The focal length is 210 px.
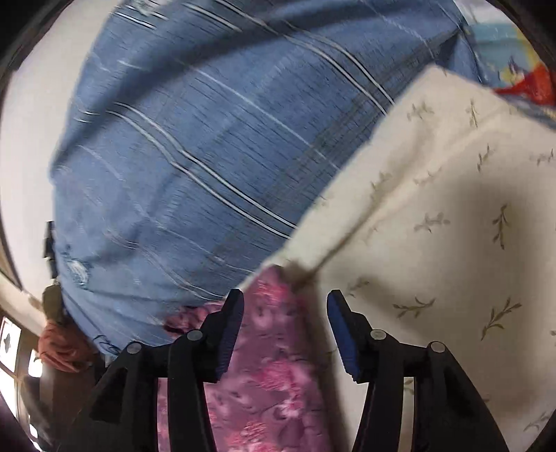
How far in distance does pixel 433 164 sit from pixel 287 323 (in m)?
0.166

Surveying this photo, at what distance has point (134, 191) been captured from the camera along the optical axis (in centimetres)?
20.8

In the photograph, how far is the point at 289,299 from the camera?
174 millimetres

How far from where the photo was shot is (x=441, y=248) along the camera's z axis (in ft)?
0.333

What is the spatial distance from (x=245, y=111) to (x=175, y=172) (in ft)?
0.306

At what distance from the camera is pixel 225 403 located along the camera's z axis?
13.5 centimetres

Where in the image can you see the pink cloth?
(264,365)

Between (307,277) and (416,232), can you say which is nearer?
(416,232)

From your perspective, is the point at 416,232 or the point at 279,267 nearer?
the point at 416,232

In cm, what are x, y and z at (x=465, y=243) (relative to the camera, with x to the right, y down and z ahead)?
(10.5, 0.3, 8.9)

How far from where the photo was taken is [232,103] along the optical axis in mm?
160

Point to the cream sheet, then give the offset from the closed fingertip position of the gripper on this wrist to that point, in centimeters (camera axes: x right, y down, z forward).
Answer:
(434, 209), offset (10.1, -5.5, -1.4)

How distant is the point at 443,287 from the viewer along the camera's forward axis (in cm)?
9.1

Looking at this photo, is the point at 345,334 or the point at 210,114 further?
the point at 210,114

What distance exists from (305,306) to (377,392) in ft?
0.424

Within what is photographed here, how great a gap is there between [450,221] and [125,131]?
0.315 m

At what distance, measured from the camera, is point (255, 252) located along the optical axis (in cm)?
22.8

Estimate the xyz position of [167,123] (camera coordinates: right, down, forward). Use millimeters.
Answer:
(-115, -115, 171)

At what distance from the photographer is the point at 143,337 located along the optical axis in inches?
14.57

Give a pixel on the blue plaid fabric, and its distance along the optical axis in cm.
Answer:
(191,156), 18.3 cm
